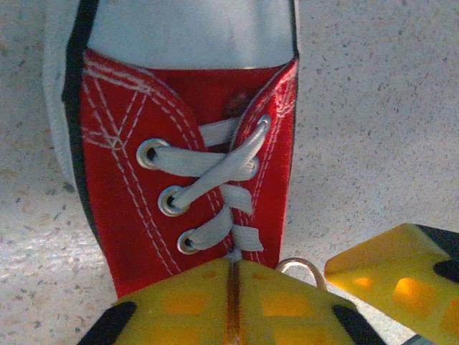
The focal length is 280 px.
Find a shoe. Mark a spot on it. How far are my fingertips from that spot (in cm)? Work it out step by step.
Where the fingertips would meet: at (233, 274), depth: about 9.3 cm
Shoe: at (174, 143), depth: about 7.7 cm
Ahead = object depth - fingertip depth = 7.7 - 9.3 = -1.6 cm
Right of the fingertips: about -1.6 cm
Down from the fingertips: about -4.2 cm
Total distance = sqrt(ahead^2 + right^2 + down^2) = sqrt((-1.6)^2 + (-1.6)^2 + (-4.2)^2) = 4.8 cm
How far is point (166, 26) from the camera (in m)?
0.067
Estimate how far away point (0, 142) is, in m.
0.091
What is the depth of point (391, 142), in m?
0.220
